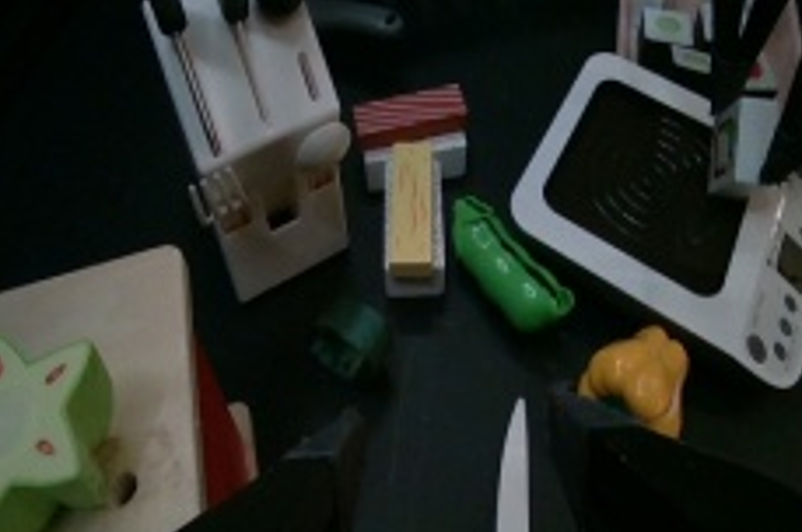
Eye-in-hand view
**With y measured downward from the top of the image, whose center has the higher y number, the green pod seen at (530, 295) or the white knife block seen at (271, 194)?**
The green pod.

**Cutting the photo along a vertical line between the yellow toy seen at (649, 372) and the white knife block seen at (271, 194), which half, left or right, would the yellow toy end up in?**
Right.

**If this photo were rotated 90 degrees counterclockwise, would the yellow toy end up below or above the white knife block seen at (271, 194)?**
Above.

**Would you need to add to the green pod's x-coordinate to reach the centre's x?**
No.

**Is there more horizontal room between the green pod and the left edge of the photo than between it and the right edge?**
Yes.

